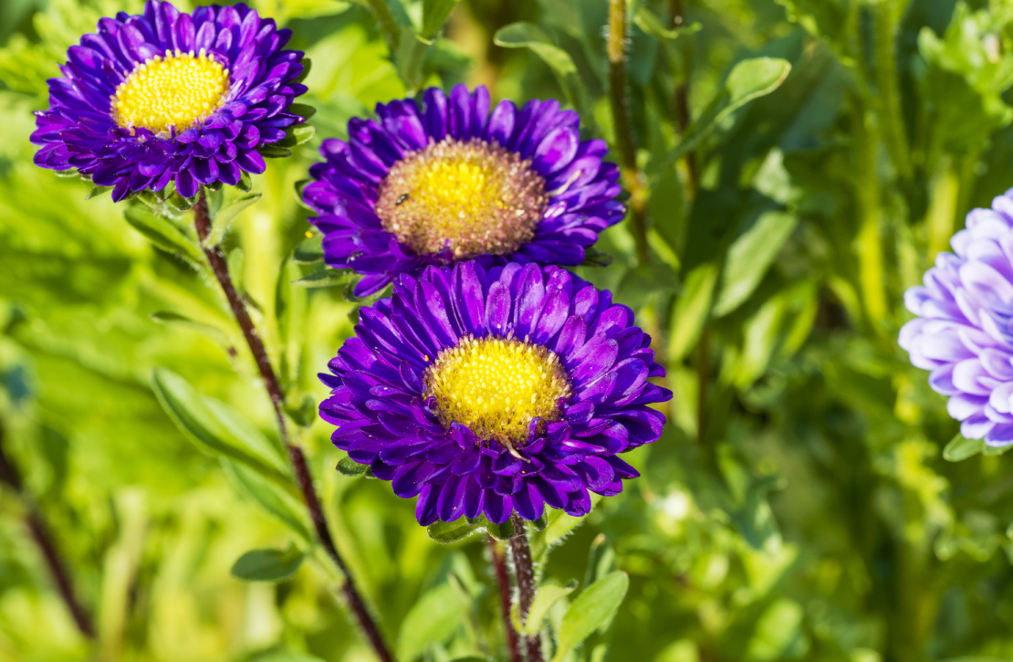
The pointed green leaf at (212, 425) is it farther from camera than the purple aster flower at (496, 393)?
Yes
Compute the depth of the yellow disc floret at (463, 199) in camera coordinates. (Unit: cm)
24.4 cm
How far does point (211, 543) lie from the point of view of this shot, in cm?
42.0 cm
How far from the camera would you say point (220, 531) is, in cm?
42.6 cm
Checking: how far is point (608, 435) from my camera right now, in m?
0.212 m
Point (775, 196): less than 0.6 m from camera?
Yes
